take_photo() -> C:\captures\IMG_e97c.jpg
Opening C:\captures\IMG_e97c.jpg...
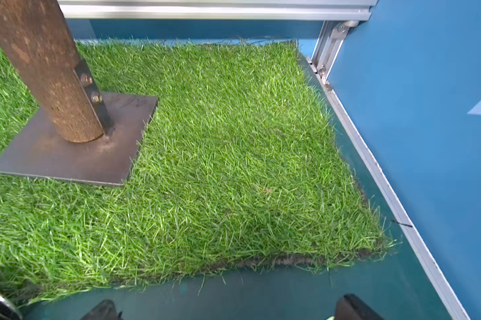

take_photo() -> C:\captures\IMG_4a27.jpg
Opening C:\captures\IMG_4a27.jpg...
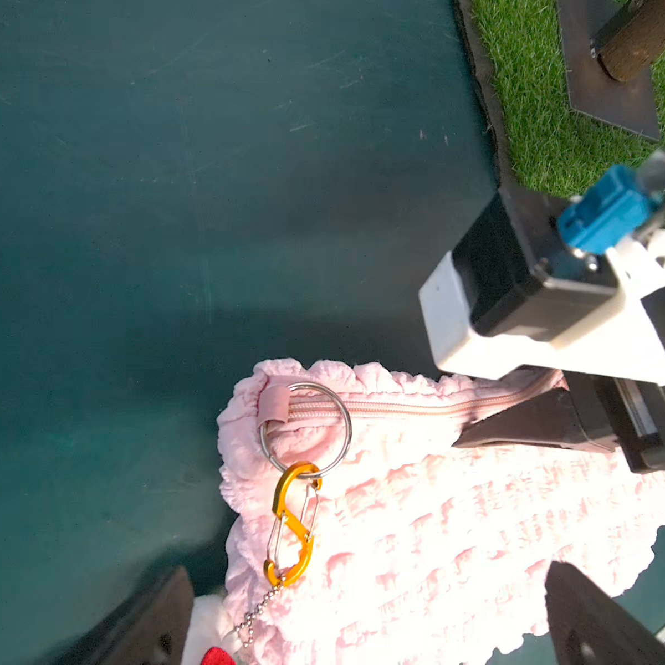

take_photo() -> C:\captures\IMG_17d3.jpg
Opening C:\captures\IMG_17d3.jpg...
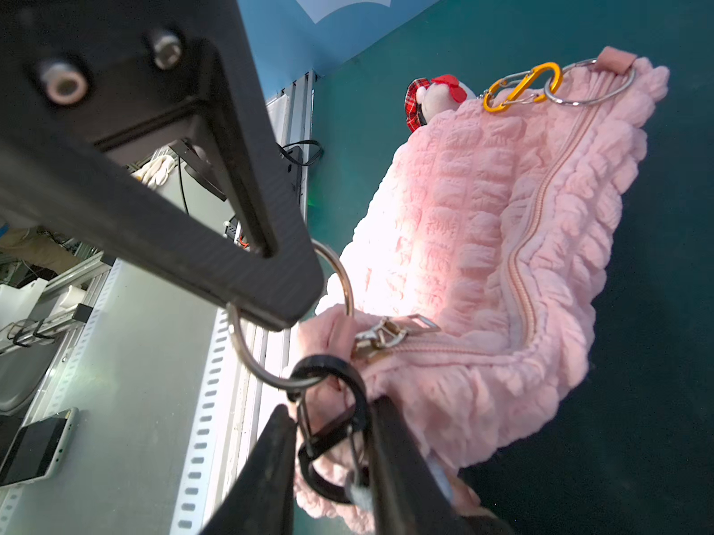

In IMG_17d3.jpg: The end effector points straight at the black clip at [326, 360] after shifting 3 mm to the left and 26 mm up.
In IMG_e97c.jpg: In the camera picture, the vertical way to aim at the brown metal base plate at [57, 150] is up.
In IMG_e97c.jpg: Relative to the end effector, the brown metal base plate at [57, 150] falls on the left.
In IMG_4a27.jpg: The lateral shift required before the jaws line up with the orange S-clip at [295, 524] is 31 mm to the left.
